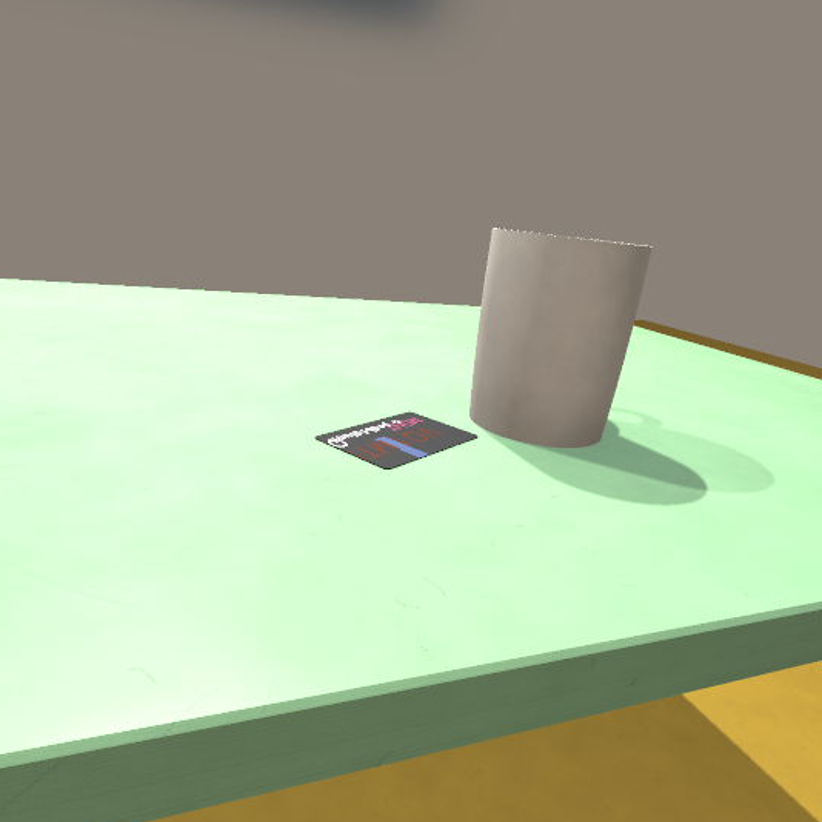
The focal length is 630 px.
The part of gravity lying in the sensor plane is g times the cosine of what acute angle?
17°

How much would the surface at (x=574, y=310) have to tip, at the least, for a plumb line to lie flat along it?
1°

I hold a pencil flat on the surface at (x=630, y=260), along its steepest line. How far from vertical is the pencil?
0°

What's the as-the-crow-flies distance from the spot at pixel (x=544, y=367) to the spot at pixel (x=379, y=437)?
10 centimeters

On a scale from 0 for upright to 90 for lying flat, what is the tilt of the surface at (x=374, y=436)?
90°

